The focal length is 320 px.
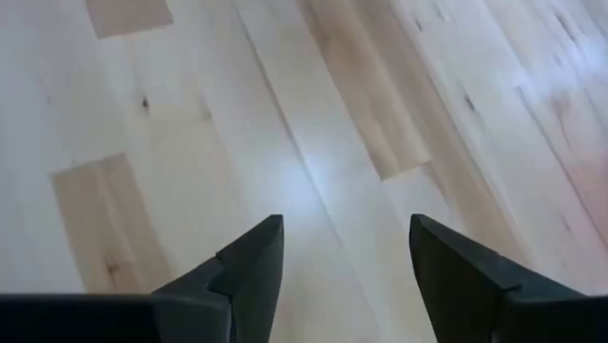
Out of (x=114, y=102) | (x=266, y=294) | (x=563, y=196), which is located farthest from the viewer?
(x=563, y=196)

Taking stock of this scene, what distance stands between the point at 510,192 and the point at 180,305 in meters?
0.259

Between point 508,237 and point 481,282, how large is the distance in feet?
0.651

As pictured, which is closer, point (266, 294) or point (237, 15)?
point (266, 294)

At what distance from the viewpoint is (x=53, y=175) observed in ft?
0.569

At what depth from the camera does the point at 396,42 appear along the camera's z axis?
0.826 ft

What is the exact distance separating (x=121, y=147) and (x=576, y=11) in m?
0.433

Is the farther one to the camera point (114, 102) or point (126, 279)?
point (114, 102)

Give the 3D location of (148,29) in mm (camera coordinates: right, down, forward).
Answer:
(-99, -91, 209)

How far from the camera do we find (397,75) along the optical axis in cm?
24.3

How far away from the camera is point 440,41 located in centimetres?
26.3

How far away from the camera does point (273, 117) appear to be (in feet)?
0.691

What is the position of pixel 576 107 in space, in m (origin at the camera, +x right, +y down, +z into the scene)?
(0.247, -0.058, 0.278)

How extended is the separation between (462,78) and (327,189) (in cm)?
15.3

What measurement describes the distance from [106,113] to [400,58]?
0.205 meters

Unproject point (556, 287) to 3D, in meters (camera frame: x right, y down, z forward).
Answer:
(0.048, 0.022, 0.059)

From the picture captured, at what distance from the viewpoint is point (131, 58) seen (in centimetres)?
20.1

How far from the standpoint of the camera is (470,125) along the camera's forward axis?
0.245 m

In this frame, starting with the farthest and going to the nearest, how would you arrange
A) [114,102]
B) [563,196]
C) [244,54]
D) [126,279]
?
[563,196] → [244,54] → [114,102] → [126,279]

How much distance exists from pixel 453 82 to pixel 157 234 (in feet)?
0.783

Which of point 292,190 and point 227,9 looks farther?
point 227,9

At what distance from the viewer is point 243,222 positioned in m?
0.188

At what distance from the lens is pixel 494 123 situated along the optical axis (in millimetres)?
251
